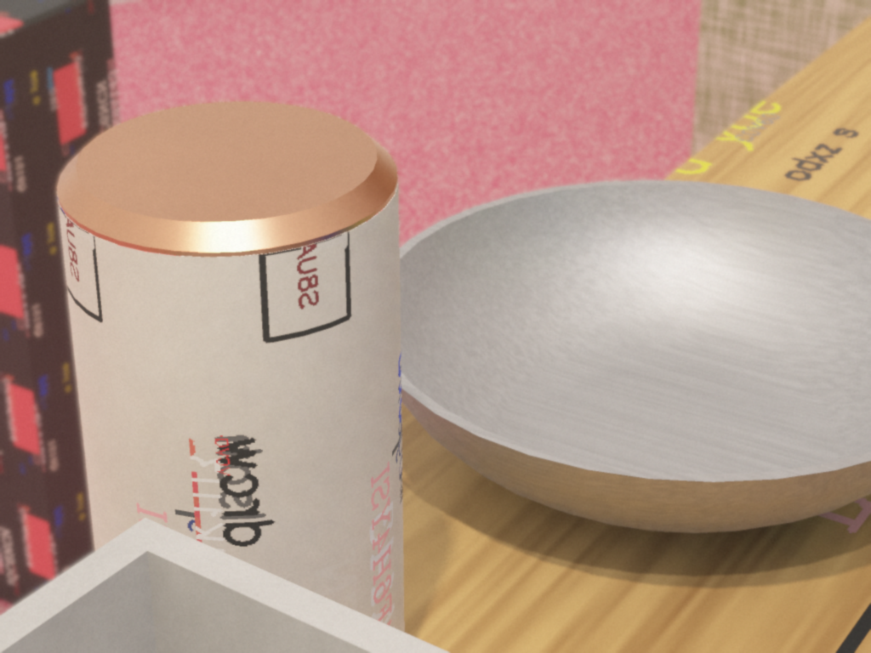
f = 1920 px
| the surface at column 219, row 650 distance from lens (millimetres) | 336 |
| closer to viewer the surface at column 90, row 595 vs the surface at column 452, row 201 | surface at column 90, row 595 |
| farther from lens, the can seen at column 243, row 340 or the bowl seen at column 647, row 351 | bowl |
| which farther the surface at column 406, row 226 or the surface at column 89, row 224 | surface at column 406, row 226 |
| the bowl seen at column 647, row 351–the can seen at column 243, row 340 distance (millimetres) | 212 |
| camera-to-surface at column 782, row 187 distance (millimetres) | 651 |
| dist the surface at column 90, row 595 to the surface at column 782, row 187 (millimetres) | 381 |
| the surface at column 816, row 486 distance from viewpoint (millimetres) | 428 |
